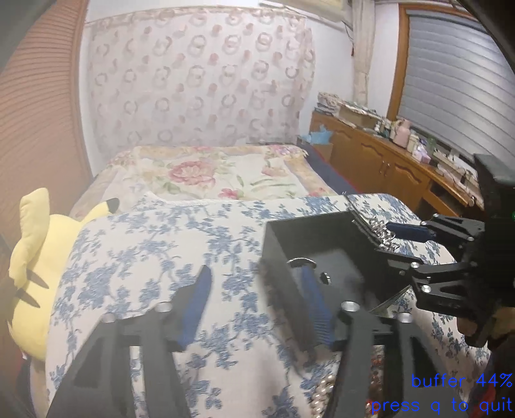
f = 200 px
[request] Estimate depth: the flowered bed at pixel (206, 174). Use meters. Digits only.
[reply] 0.987
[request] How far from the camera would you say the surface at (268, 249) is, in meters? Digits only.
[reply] 0.210
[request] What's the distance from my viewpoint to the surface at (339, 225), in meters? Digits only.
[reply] 0.246
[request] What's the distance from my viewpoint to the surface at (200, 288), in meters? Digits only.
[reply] 0.090
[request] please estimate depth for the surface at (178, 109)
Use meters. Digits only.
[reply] 1.581
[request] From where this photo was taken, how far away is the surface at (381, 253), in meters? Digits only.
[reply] 0.155
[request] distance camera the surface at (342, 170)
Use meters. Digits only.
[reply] 1.739
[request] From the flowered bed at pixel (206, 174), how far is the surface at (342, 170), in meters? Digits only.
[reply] 1.331
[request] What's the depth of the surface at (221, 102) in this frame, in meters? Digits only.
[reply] 1.680
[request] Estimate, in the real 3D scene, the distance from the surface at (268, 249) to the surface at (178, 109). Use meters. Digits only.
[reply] 1.910
